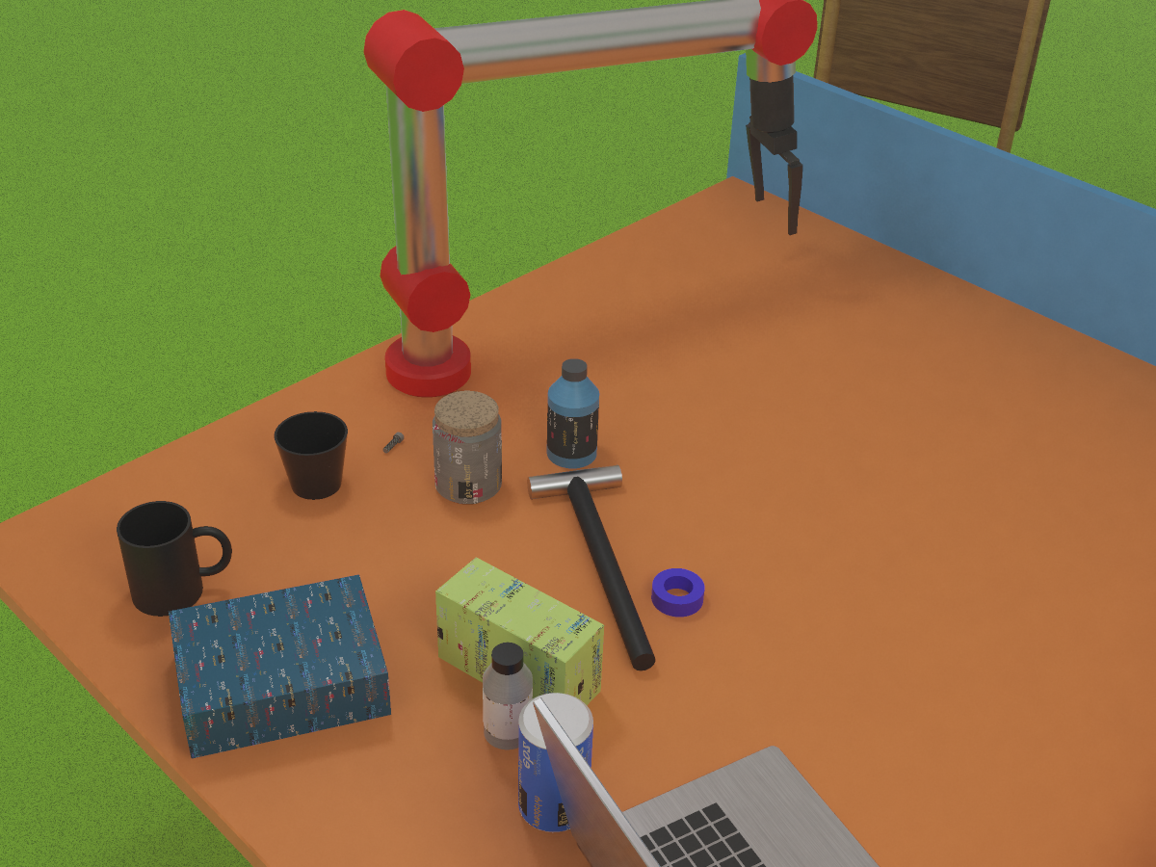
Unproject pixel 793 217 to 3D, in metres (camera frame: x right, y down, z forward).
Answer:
(0.296, -0.297, 1.953)

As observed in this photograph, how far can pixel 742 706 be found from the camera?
4.696 ft

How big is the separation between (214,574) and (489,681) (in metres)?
0.375

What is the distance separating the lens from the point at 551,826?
50.88 inches

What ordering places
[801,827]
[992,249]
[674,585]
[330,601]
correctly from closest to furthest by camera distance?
[801,827]
[330,601]
[674,585]
[992,249]

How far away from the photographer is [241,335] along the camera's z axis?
3.083 meters

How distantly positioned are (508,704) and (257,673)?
0.803ft

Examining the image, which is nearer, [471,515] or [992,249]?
[471,515]

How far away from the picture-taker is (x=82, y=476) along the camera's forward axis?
2687 millimetres

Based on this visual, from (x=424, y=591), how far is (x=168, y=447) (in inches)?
16.35

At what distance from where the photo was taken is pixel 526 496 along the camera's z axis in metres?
1.685

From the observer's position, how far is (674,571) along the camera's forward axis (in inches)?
61.41

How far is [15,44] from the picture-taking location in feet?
14.161

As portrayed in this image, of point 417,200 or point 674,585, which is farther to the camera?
point 417,200

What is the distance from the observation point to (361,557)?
5.225 feet

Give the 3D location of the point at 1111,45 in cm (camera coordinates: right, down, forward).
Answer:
(170.8, -124.2, 455.2)

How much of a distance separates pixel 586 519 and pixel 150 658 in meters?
0.494
